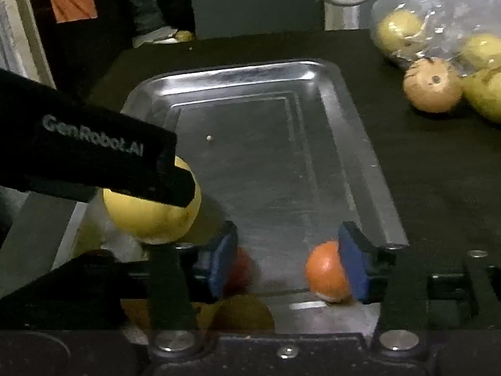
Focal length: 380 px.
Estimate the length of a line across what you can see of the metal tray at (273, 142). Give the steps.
Actual size ≈ 13.5 cm
Opposite edges: (187, 235), (375, 155)
Apparent size = √((375 - 187)² + (235 - 155)²) = 204 px
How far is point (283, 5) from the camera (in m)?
1.091
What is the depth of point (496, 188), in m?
0.241
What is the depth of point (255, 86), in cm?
37.0
